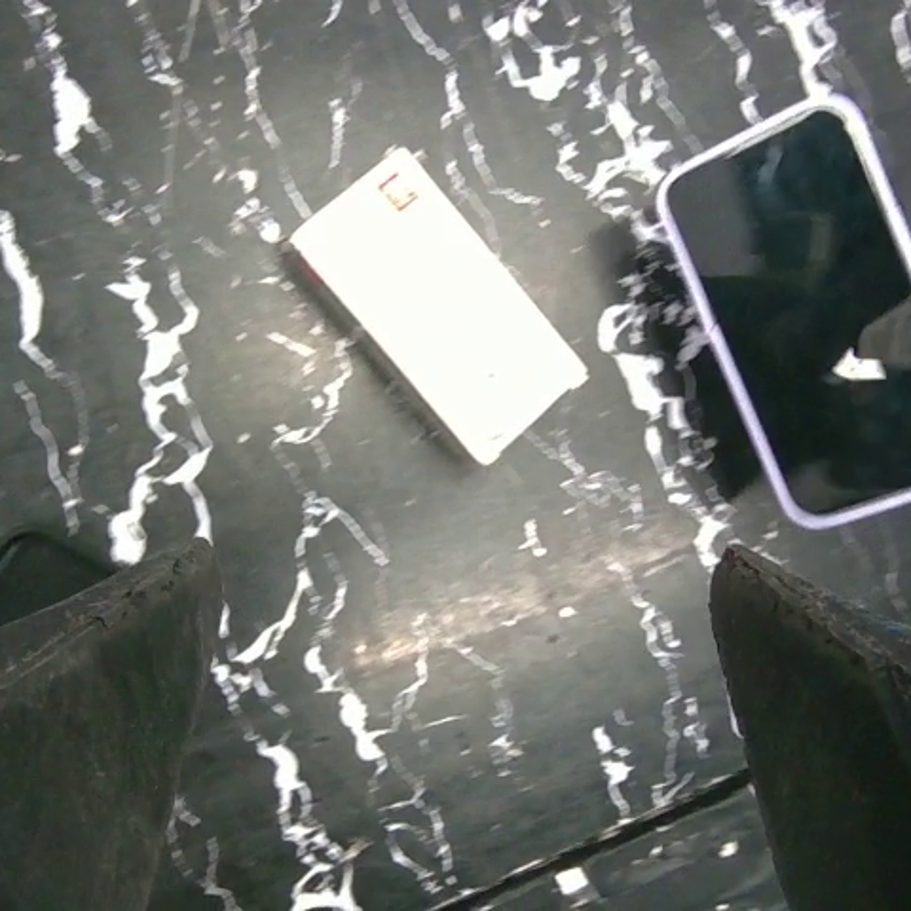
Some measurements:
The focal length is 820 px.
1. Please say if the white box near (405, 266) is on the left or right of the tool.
left
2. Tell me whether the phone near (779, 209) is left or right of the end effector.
right
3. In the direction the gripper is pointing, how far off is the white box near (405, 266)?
16.6 centimetres
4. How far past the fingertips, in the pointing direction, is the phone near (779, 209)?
18.4 centimetres
